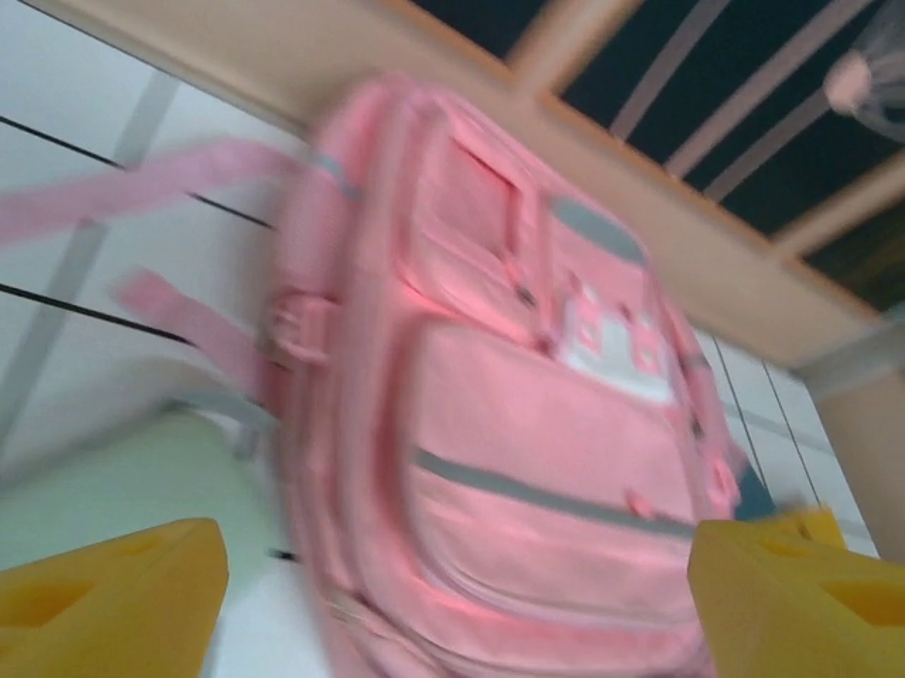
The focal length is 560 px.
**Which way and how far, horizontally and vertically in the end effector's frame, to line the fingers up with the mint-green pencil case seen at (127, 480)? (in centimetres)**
left by 12.4; down by 6.8

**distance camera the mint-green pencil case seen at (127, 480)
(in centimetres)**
21.0

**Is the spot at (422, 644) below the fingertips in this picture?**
yes

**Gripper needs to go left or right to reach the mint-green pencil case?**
left

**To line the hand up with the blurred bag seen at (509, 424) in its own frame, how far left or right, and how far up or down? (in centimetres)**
right by 3.1; down by 10.7

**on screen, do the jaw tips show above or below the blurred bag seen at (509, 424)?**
below

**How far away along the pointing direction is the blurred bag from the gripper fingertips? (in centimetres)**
19.0

